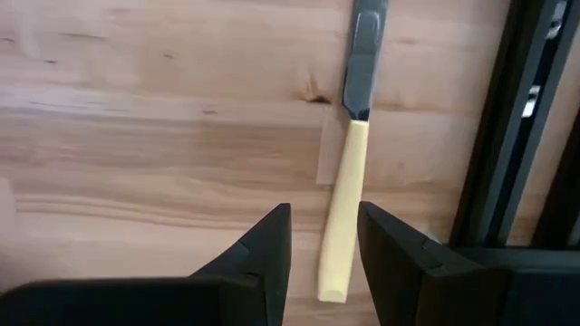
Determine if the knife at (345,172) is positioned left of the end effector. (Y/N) N
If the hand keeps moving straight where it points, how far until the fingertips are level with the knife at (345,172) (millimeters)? Still 56 millimetres.
